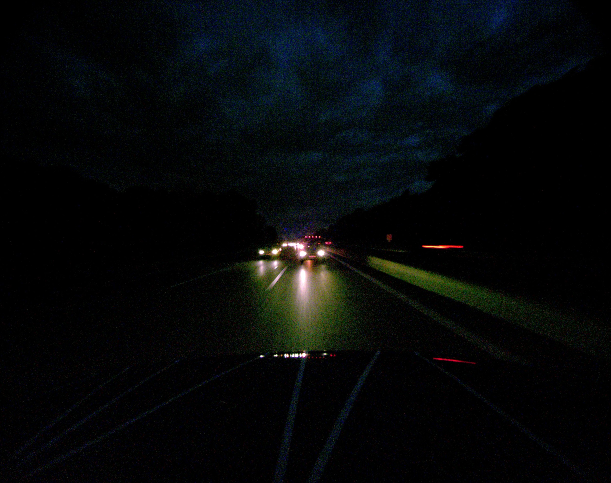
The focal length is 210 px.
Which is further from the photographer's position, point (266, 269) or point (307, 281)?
point (266, 269)

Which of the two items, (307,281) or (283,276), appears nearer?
(307,281)

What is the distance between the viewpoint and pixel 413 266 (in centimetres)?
727

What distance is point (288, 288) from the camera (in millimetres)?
7756

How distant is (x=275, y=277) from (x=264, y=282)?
1.29 meters

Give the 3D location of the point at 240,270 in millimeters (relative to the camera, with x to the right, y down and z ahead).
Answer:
(-4098, 1636, 13242)

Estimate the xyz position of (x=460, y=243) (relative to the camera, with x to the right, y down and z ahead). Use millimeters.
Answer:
(10936, -1, 15252)

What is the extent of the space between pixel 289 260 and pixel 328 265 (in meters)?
5.63

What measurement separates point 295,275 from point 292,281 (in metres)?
1.65

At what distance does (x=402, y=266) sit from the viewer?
809 cm

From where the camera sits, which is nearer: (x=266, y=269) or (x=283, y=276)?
(x=283, y=276)

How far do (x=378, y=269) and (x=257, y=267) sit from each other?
7.97 m

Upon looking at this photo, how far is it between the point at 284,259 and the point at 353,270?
10741 millimetres

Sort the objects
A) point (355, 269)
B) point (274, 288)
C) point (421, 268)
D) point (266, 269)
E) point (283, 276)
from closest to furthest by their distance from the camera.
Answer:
point (421, 268), point (274, 288), point (283, 276), point (355, 269), point (266, 269)

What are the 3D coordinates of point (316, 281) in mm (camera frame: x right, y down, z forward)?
(404, 1573, 8994)

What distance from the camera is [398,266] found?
8500mm

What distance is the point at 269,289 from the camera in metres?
7.73

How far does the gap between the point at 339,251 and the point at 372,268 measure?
43.2ft

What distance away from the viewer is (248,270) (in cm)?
1293

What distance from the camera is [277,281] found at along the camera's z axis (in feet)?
30.5

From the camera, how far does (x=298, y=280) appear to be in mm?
9284

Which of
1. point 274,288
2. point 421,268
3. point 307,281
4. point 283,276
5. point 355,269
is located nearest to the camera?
point 421,268

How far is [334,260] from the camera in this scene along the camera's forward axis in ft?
57.4
